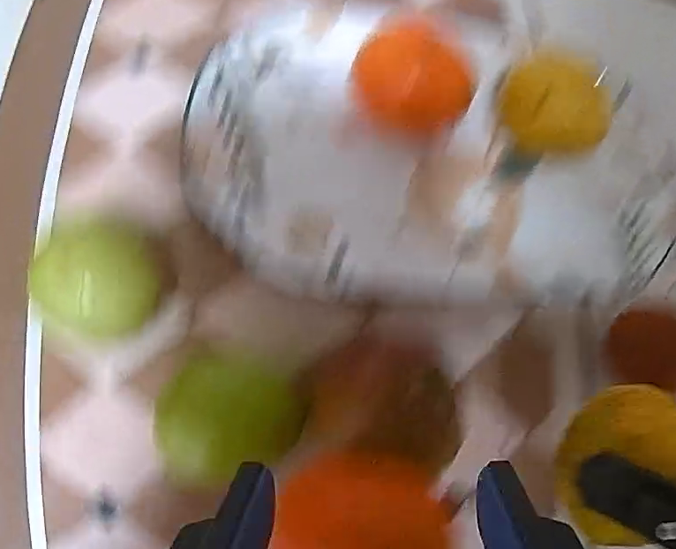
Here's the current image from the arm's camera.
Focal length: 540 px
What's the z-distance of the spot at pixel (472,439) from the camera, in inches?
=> approximately 9.9 in
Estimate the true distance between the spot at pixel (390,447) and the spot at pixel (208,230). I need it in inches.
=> approximately 5.3 in
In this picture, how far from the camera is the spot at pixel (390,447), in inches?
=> approximately 7.4 in
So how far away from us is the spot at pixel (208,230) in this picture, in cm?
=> approximately 25.8 cm
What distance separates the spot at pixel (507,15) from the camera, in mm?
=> approximately 326 mm
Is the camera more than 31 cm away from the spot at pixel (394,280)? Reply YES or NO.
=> NO
